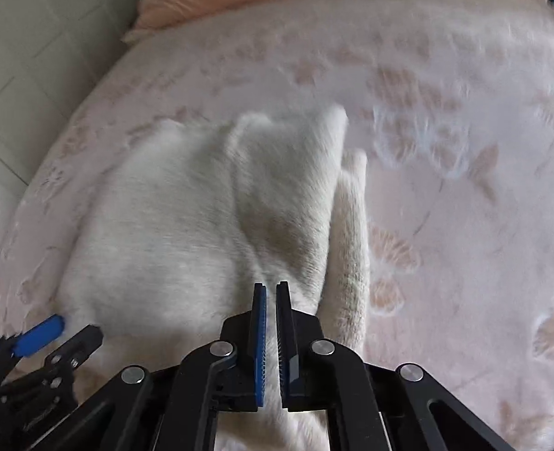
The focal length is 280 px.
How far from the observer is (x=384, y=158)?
0.24 m

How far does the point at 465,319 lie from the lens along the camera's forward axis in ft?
0.51

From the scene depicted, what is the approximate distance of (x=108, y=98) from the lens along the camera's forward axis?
536mm

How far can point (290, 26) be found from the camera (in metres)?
0.48

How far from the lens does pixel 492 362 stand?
13.4cm

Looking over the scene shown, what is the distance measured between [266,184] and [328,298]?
8.6 centimetres

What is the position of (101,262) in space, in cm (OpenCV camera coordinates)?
(-14.2, 3.0, 19.8)

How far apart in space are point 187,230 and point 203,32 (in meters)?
0.67

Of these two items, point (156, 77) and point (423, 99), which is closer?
point (423, 99)

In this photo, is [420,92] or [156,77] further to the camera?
[156,77]

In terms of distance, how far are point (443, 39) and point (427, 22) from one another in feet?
0.30

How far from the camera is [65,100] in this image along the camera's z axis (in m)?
0.98

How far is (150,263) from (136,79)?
1.847ft

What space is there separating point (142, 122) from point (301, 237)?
0.39 metres

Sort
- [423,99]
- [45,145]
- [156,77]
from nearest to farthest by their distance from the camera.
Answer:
[423,99] < [156,77] < [45,145]

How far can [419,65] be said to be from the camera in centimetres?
30.7

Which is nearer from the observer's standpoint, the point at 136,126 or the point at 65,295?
the point at 65,295

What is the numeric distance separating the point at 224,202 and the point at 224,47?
18.48 inches

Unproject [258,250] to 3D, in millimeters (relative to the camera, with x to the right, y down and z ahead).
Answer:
(-12, 16, 178)

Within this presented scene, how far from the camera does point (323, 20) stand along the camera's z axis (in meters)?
0.47

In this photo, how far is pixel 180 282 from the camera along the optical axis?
0.584ft

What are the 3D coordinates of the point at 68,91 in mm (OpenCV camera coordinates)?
(-1007, -646, 979)

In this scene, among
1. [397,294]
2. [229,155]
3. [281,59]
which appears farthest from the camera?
[281,59]
